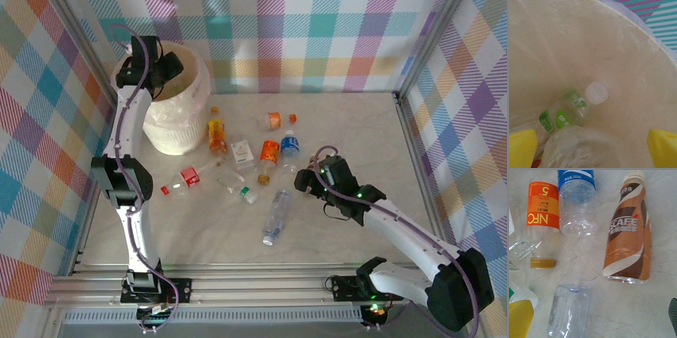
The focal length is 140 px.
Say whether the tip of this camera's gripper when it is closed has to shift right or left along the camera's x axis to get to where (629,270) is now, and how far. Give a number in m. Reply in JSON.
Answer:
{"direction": "right", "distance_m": 0.034}

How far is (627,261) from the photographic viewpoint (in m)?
0.15

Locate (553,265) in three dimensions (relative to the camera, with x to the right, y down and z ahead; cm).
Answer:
(-7.7, 2.3, 27.4)

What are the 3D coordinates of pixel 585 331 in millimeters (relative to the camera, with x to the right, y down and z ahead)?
(-13, 126, 223)

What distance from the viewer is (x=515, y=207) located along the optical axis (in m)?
0.28

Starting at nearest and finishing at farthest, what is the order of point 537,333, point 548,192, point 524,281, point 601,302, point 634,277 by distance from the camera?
point 634,277 → point 601,302 → point 548,192 → point 537,333 → point 524,281

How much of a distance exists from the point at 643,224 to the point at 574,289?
5.62 inches

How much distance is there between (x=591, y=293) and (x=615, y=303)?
42 millimetres

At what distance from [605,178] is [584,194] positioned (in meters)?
0.07

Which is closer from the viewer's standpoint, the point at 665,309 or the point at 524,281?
the point at 665,309

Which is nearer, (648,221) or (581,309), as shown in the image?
(648,221)

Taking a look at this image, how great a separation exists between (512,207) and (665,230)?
0.937 feet

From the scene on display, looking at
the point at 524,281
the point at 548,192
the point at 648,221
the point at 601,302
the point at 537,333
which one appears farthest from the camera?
the point at 524,281

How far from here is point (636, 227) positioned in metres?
0.16

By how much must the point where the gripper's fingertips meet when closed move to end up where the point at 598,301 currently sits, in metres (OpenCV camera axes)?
(0.004, 0.041, 0.129)

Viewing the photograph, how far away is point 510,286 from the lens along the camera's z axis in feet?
0.88

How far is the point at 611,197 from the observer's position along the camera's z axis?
0.800 ft

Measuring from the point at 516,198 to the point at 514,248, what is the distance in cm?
17.5

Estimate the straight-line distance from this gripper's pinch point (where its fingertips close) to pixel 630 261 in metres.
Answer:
0.07

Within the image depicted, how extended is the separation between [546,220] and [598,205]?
9.6 centimetres

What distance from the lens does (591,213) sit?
9.04 inches

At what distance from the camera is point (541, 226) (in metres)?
0.24

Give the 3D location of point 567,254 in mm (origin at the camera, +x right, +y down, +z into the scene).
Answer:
(-49, 1, 264)

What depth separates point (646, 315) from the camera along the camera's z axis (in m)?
0.19

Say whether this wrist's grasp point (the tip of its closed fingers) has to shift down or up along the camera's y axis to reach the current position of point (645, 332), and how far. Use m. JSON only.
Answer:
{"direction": "down", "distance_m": 0.073}

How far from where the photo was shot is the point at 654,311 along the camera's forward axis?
18.4 cm

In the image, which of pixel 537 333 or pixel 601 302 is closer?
pixel 601 302
